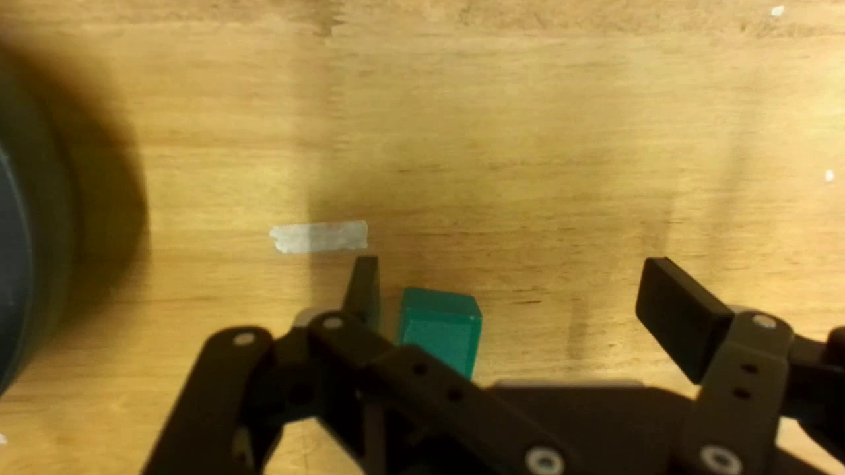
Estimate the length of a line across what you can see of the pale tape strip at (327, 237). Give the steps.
Real span ≈ 4.1 cm
Endpoints: (273, 240), (367, 235)
Span in pixels = sqrt((367 - 273)^2 + (240 - 235)^2) = 94 px
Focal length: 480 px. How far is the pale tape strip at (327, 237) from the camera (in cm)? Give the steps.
Depth = focal length * real span / span in pixels = 480 * 4.1 / 94 = 20.9 cm
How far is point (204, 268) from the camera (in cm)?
21.1
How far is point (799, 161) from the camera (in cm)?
21.0
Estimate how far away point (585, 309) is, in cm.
22.4
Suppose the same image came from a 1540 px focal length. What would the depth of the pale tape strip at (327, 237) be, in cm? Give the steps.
Depth = focal length * real span / span in pixels = 1540 * 4.1 / 94 = 67.2 cm
